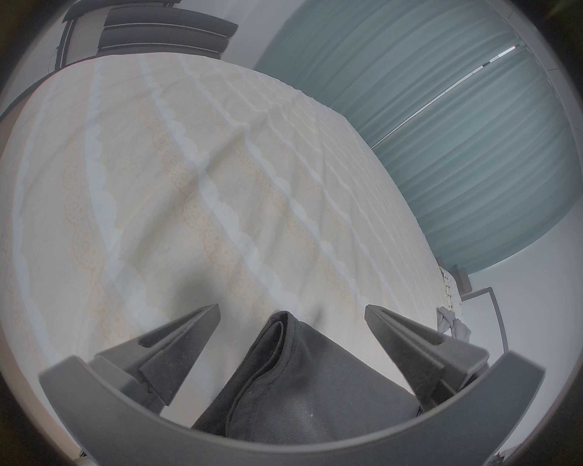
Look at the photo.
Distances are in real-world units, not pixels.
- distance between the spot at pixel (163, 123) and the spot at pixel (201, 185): 8.3 centimeters.
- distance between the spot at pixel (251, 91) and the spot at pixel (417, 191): 148.3 centimeters.
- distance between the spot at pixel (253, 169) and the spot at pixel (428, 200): 158.6 centimeters.
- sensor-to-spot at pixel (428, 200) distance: 109.6 centimeters.
